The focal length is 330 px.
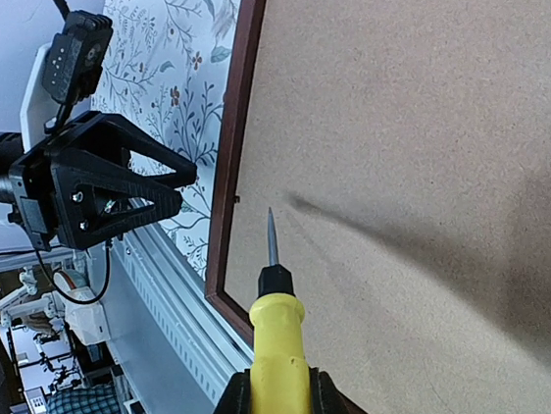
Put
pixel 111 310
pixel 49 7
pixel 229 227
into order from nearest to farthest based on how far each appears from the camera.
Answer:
1. pixel 229 227
2. pixel 49 7
3. pixel 111 310

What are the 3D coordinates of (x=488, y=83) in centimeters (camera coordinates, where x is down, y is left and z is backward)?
(-4.4, -7.5, -9.6)

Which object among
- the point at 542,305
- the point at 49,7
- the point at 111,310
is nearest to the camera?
the point at 542,305

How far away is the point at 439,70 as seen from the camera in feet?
0.357

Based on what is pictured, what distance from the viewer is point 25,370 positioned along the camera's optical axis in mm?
2760

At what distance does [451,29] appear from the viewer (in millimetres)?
101

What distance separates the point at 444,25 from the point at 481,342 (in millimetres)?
124

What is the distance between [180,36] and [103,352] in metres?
3.343

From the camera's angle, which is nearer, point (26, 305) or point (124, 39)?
point (124, 39)

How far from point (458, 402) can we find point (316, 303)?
0.090 m

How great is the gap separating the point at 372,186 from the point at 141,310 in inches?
15.69

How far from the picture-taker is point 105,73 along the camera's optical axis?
1.447 feet

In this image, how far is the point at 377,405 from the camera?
0.148 m

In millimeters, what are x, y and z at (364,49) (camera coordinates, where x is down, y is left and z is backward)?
(-68, -38, -131)

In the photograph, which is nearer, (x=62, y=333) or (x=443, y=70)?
(x=443, y=70)

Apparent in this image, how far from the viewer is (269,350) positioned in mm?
90

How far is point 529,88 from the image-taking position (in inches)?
3.35

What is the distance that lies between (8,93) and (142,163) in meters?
0.393

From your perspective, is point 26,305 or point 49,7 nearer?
point 49,7

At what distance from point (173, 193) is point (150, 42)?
0.217 metres

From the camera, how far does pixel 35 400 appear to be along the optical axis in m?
2.381

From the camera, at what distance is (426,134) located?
117 millimetres

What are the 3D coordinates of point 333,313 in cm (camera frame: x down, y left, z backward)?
(5.5, -3.0, -16.4)
